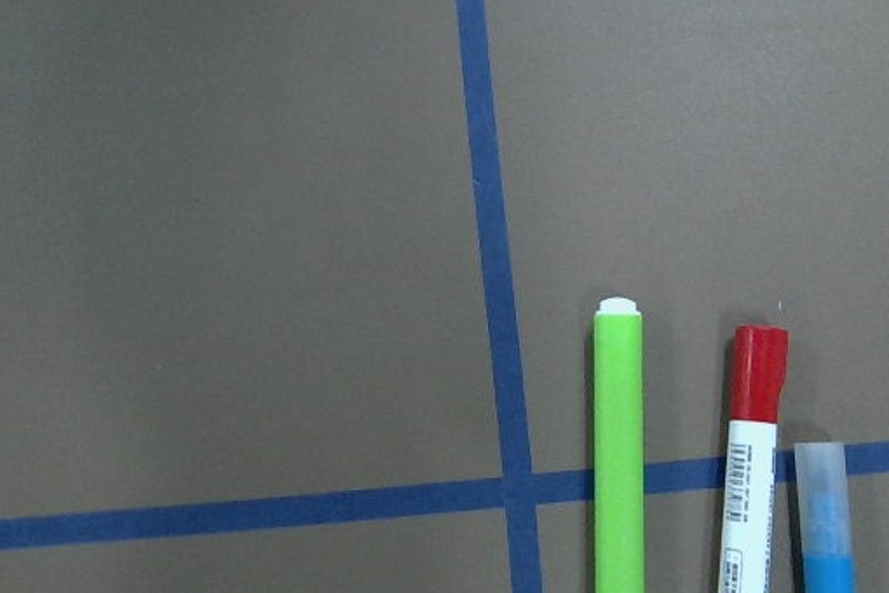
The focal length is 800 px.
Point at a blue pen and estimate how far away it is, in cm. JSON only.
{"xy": [821, 463], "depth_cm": 25.5}
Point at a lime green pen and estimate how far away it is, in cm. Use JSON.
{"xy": [619, 414], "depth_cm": 25.6}
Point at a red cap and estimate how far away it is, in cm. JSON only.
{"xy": [759, 344], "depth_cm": 25.9}
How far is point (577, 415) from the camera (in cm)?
27.0
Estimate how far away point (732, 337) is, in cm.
27.2
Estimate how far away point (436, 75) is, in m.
0.288
